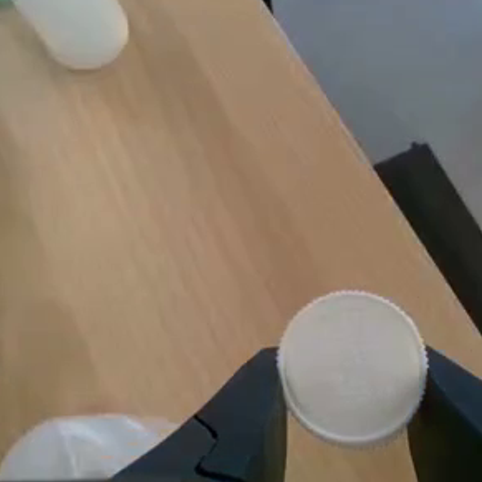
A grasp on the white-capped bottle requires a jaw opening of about 2.5 centimeters.
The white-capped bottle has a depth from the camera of 8.9 centimeters.
